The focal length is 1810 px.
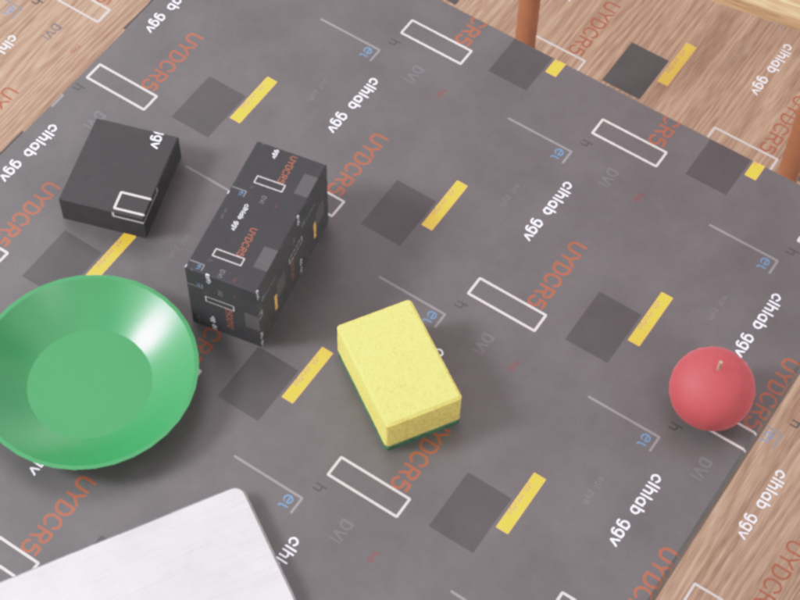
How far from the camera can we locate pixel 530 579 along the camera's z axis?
1244 mm

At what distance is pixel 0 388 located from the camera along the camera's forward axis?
1302 millimetres

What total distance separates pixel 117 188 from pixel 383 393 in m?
0.275

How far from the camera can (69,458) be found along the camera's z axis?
1.268 m

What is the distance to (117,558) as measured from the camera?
4.051 ft

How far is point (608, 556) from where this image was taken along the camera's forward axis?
1.254m

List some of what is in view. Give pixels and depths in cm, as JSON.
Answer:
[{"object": "plate", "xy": [92, 371], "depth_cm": 132.2}]

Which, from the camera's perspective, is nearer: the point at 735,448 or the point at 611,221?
the point at 735,448

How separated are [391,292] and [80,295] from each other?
23.2 centimetres

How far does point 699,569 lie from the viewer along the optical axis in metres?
2.235

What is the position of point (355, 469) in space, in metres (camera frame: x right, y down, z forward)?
(-0.031, 0.121, 1.287)

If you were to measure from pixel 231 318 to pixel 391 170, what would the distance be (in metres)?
0.195

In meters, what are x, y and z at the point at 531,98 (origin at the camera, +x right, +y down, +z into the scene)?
(0.107, -0.164, 1.468)

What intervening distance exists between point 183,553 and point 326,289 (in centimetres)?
24.1

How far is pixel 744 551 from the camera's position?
225.0 centimetres

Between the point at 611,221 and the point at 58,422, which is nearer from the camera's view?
the point at 58,422

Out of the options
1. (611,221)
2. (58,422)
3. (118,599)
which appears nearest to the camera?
(118,599)

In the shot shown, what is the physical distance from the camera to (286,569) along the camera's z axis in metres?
1.245
